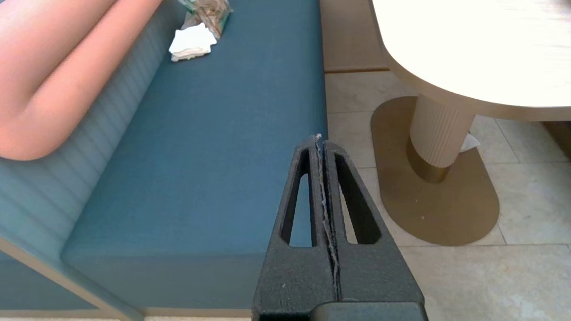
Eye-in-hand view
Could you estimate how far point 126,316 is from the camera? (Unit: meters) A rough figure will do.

0.79 m

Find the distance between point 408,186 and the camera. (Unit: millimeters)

1180 mm

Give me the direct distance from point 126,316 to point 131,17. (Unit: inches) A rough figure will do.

29 in

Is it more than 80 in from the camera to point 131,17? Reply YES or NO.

NO

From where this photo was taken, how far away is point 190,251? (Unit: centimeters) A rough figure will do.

56 cm

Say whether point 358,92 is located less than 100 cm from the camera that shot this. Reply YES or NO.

NO

